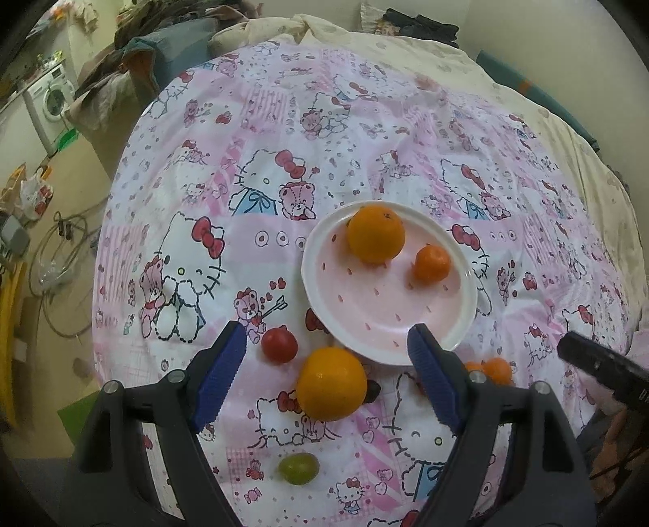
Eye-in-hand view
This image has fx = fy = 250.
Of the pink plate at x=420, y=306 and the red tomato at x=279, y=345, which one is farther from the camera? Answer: The pink plate
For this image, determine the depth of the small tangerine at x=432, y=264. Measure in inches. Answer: 10.1 inches
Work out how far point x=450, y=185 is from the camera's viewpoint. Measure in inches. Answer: 14.3 inches
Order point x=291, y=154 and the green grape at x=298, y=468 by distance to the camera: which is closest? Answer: The green grape at x=298, y=468
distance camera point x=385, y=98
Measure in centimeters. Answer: 44.7 centimeters
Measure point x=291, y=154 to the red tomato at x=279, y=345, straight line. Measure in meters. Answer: 0.267 meters
